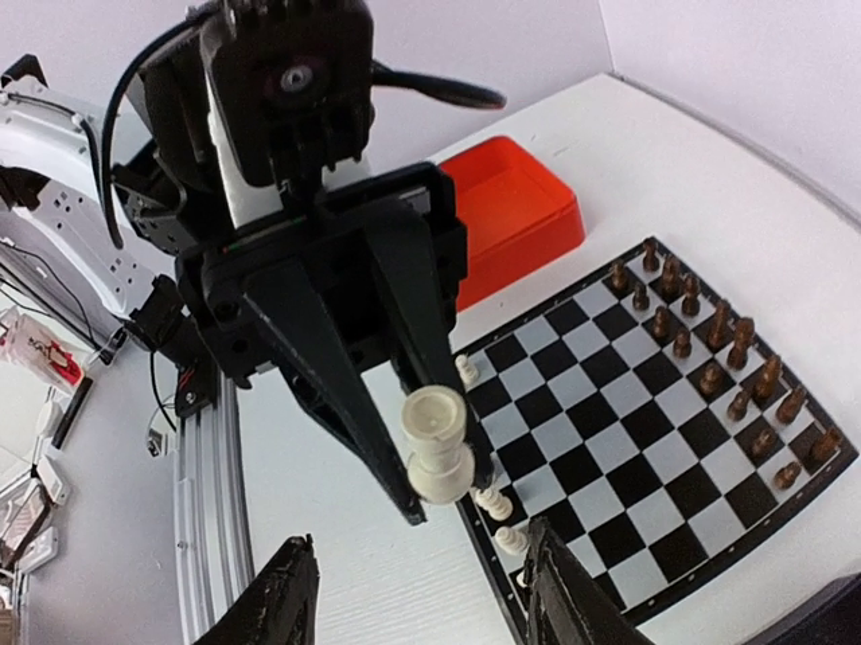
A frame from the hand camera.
In this wrist-cam shot, is the board @ x=606, y=440 on the left or the right side of the fingers?

right

Approach-axis distance from fingertips to the board @ x=606, y=440, please. Don't use digits.

nineteen centimetres

